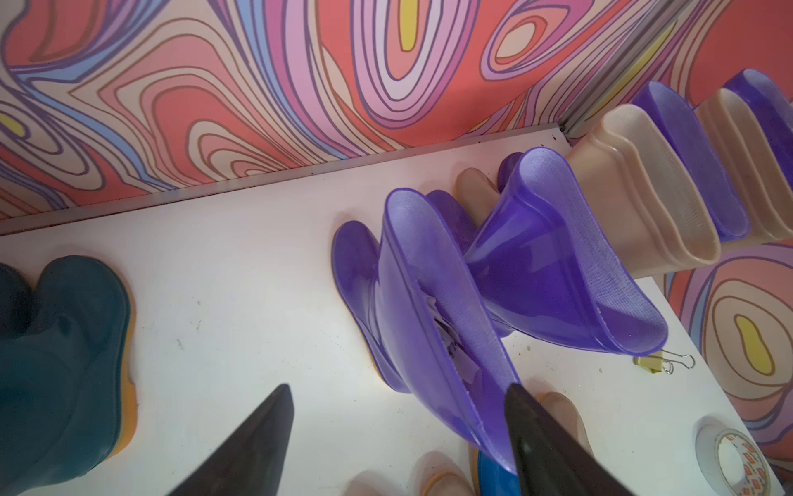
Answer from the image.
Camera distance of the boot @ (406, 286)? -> 0.18 m or so.
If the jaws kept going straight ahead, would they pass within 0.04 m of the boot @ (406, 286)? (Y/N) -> Y
